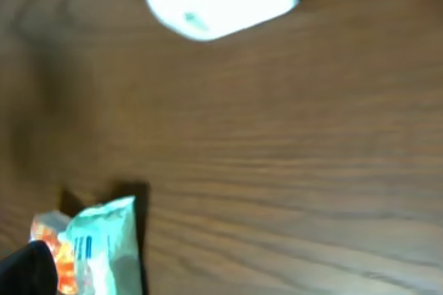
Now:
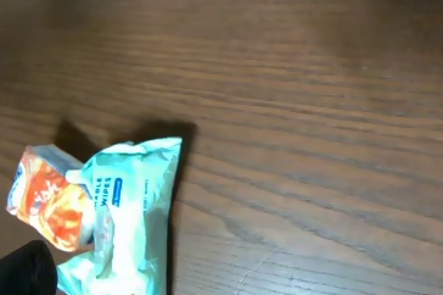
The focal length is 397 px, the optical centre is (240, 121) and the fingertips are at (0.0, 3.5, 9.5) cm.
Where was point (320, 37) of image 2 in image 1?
[223, 99]
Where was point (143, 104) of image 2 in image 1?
[112, 170]
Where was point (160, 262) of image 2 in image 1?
out of view
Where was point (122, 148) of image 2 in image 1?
[92, 211]
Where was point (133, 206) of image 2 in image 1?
[101, 257]
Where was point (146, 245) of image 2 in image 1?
[116, 286]
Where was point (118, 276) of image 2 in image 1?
out of view
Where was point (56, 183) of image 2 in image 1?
[54, 243]
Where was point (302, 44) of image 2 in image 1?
[211, 108]
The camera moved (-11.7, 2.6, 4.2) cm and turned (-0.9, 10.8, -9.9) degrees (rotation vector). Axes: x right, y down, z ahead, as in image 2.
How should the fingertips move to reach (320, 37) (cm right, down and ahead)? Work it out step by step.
Same point in image 1: (223, 99)
Lens distortion: small
Corrected for the turn = (223, 99) rotated by (0.9, -10.8, 9.9) degrees = (152, 83)
Shift in x = 152 - 320 = -168 px
Pixels from centre = 152 - 240 = -88 px
Depth = (focal length × move right - pixels from centre × move ahead) / shift = (397 × (-11.7) - (-88) × 4.2) / (-168) = (-4644.9 - (-369.6)) / (-168) = -4275.3 / (-168) = 25.4 cm
Right of the camera = (x - centre x) × depth / focal length = (320 - 240) × 25.4 / 397 = 5.1 cm
Down from the camera = (y - centre y) × depth / focal length = (37 - 121) × 25.4 / 397 = -5.4 cm
Offset = (right, down, depth) - fingertips = (5.1, -5.4, 25.4) - (0.0, 3.5, 9.5) = (5.1, -8.9, 15.9) cm
Would closing now pinch that exact spot? no
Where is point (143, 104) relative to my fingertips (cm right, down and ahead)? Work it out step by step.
Same point in image 1: (112, 170)
Lens distortion: small
Corrected for the turn = (112, 170) rotated by (0.9, -10.8, 9.9) degrees = (17, 136)
Shift in x = 17 - 143 = -126 px
Pixels from centre = 17 - 240 = -223 px
Depth = (focal length × move right - pixels from centre × move ahead) / shift = (397 × (-11.7) - (-223) × 4.2) / (-126) = (-4644.9 - (-936.6)) / (-126) = -3708.3 / (-126) = 29.4 cm
Right of the camera = (x - centre x) × depth / focal length = (143 - 240) × 29.4 / 397 = -7.2 cm
Down from the camera = (y - centre y) × depth / focal length = (104 - 121) × 29.4 / 397 = -1.3 cm
Offset = (right, down, depth) - fingertips = (-7.2, -1.3, 29.4) - (0.0, 3.5, 9.5) = (-7.2, -4.8, 19.9) cm
Would closing now pinch that exact spot? no
